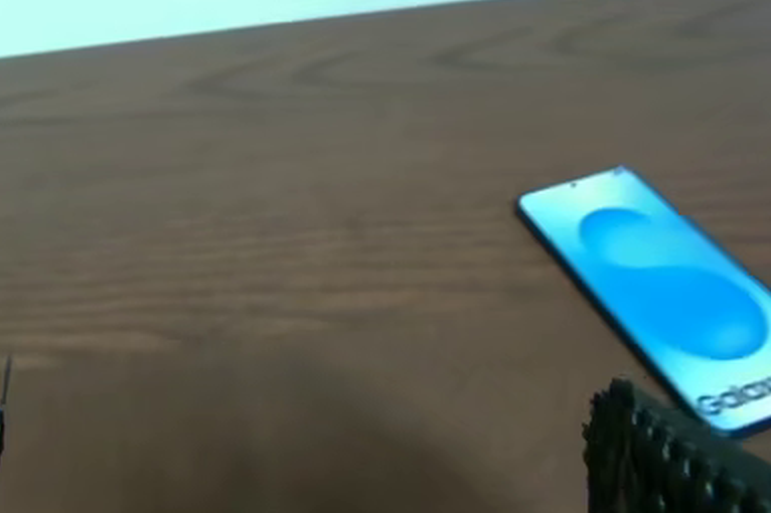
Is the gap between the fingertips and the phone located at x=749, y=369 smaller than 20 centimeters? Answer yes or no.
No.
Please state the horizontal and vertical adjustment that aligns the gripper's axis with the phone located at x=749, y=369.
18.8 centimeters to the right, 11.2 centimeters down.
